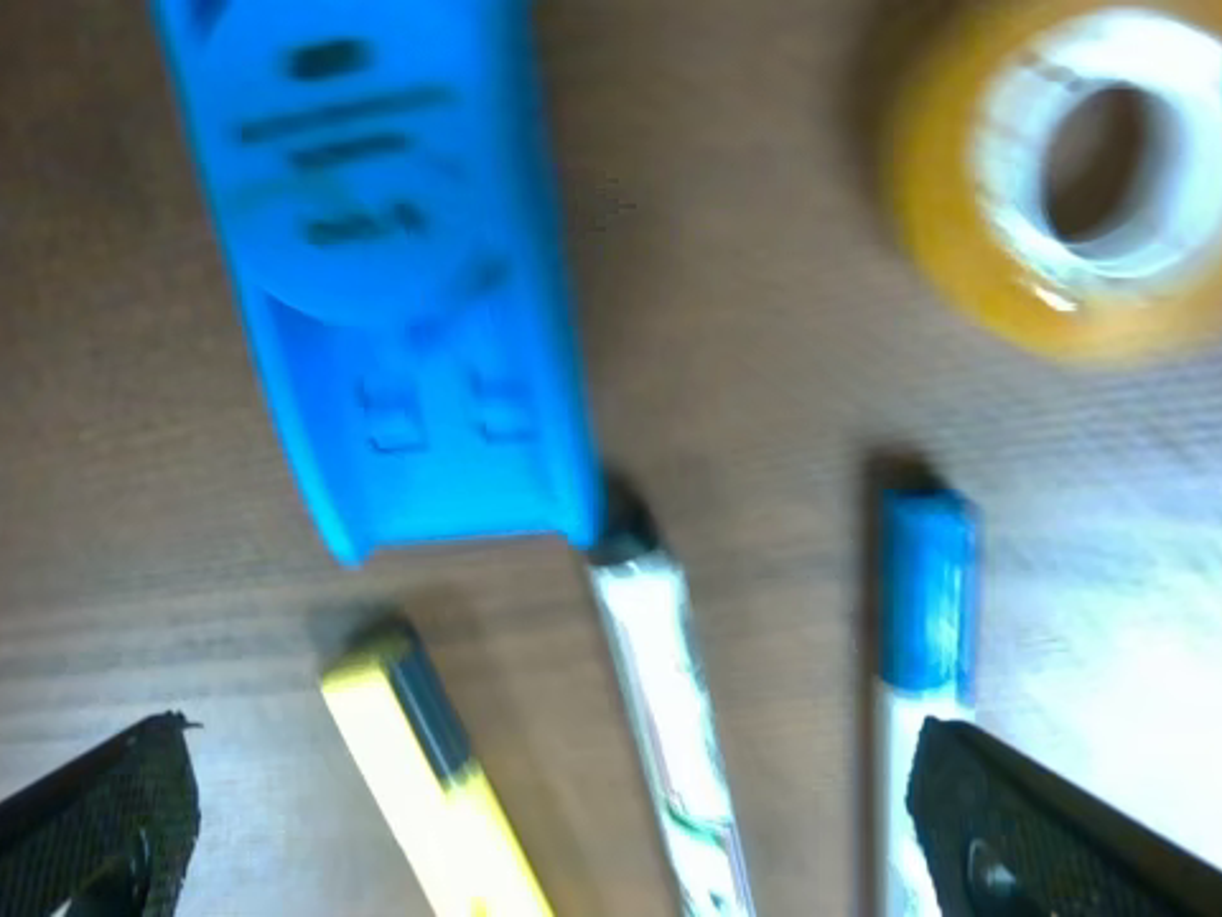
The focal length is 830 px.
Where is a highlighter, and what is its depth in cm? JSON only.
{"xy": [431, 780], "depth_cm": 17.7}
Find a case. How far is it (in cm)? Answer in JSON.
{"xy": [390, 281], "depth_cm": 13.1}
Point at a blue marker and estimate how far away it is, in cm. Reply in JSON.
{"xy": [922, 666], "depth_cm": 15.1}
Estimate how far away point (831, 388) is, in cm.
15.1
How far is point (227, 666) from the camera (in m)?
0.196
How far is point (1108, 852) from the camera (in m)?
0.064
